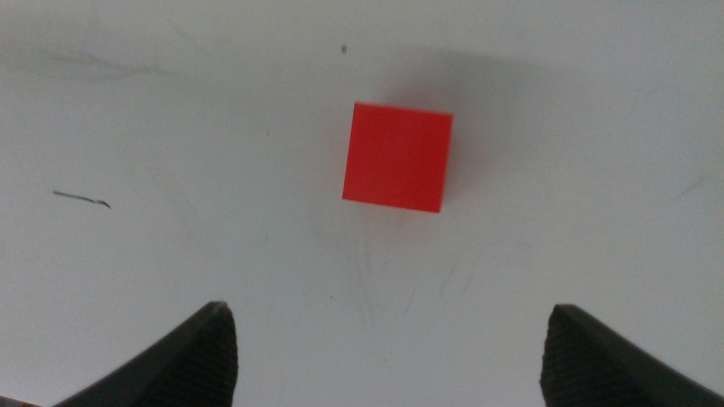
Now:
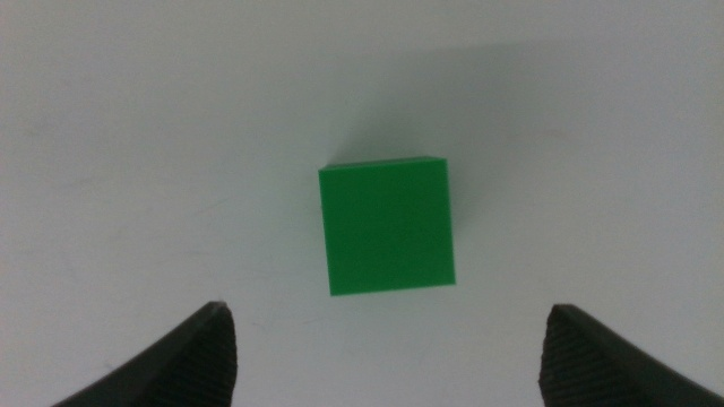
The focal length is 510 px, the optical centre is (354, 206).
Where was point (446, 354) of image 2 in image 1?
[702, 15]
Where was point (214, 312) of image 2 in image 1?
on the gripper
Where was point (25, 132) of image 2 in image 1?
out of view
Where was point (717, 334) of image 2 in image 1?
out of view
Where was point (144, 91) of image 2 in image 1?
out of view
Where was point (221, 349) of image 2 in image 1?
on the gripper
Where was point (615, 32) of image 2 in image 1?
out of view
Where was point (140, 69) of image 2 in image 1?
out of view
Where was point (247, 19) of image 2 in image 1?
out of view
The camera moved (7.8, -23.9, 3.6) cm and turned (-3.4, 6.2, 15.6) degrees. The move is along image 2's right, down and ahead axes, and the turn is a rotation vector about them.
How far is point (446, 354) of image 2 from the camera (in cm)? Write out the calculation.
Same point in image 1: (702, 15)
Lens distortion: small
With the camera's turn undone = (702, 15) rotated by (3.4, -6.2, -15.6) degrees = (571, -85)
Disparity in y = -85 - 354 = -439 px
Pixels from centre = -85 - 206 = -291 px
Depth = (focal length · move down - pixels from centre · move ahead) / disparity = (510 · (-23.9) - (-291) · 3.6) / (-439) = (-12189 - (-1047.6)) / (-439) = -11141.4 / (-439) = 25.4 cm
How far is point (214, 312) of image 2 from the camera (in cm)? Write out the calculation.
Same point in image 1: it moves with the camera, so can't triangulate
Estimated depth ≈ 10.9 cm
